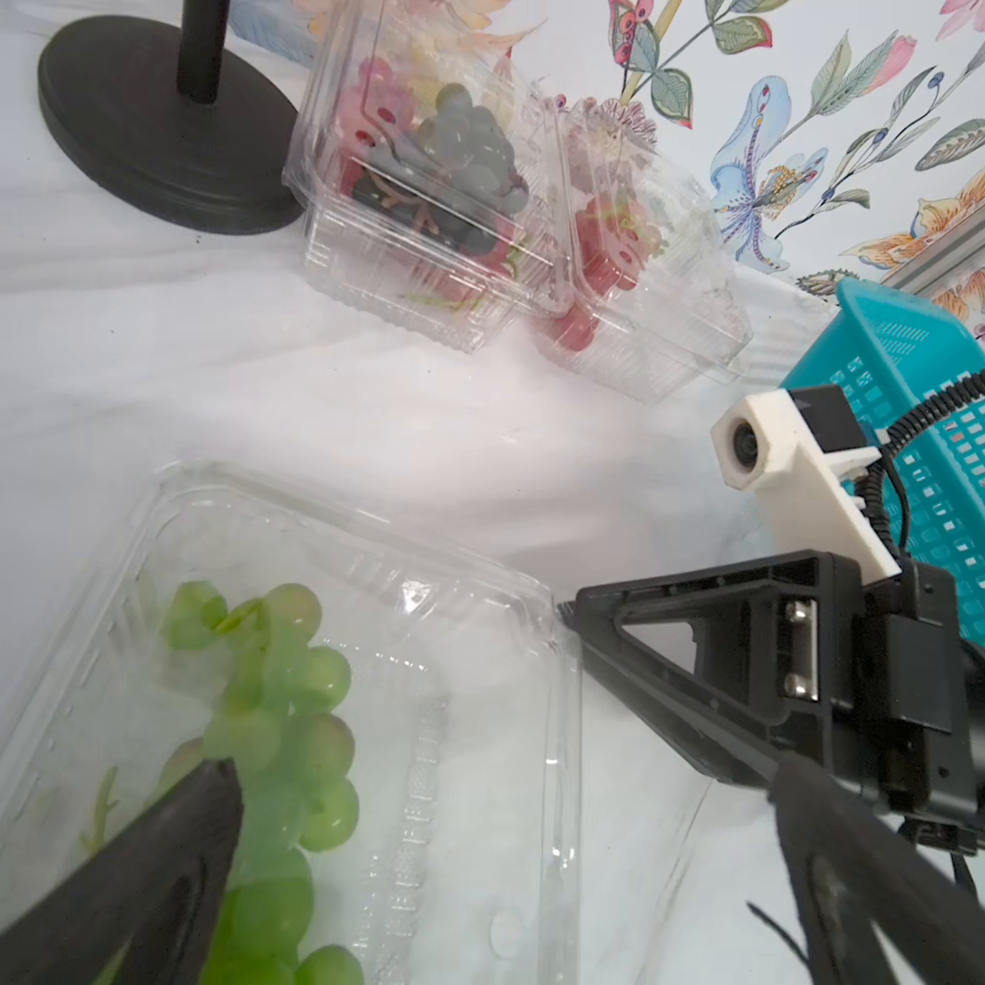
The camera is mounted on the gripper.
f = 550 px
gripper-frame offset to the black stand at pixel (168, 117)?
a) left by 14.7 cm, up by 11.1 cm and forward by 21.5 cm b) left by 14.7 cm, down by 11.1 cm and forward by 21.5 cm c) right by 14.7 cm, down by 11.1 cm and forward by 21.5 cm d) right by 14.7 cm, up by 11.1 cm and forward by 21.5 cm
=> a
